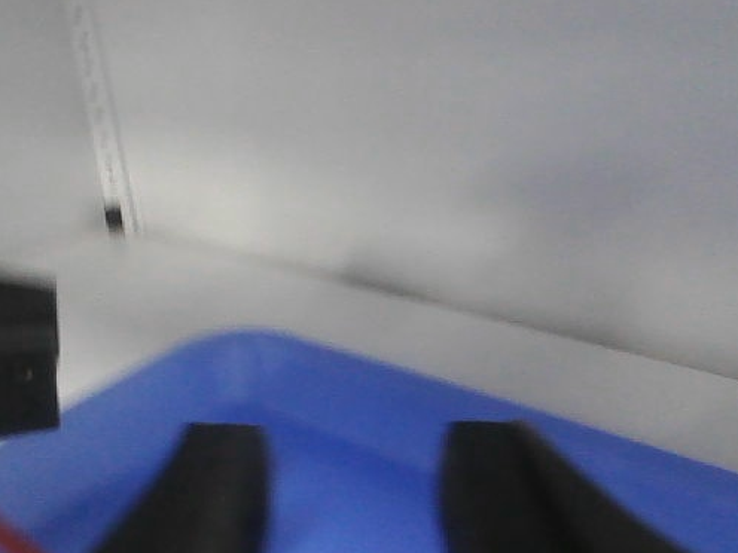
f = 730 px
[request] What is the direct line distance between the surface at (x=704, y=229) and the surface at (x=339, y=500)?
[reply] Around 0.22 meters, point to point.
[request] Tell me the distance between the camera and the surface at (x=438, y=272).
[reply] The camera is 0.46 meters from the surface at (x=438, y=272).
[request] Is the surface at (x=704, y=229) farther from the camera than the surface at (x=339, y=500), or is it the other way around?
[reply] The surface at (x=704, y=229) is farther.
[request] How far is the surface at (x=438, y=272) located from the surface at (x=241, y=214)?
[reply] About 0.17 meters.
